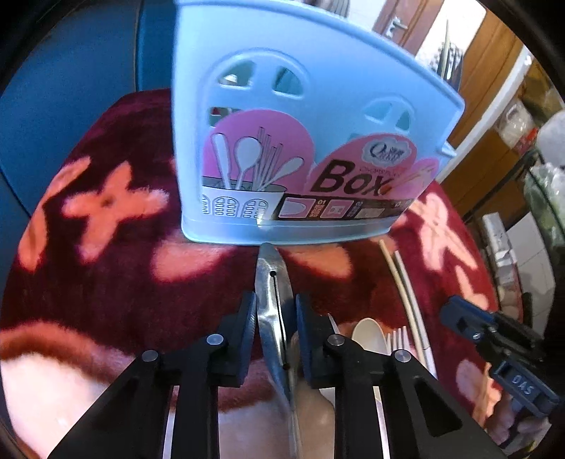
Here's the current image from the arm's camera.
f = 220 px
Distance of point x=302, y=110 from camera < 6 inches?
Yes.

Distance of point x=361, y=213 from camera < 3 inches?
No.

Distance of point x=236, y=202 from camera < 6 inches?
Yes.

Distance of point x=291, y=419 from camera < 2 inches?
No.

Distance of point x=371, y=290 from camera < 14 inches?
Yes.

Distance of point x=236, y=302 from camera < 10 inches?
Yes.

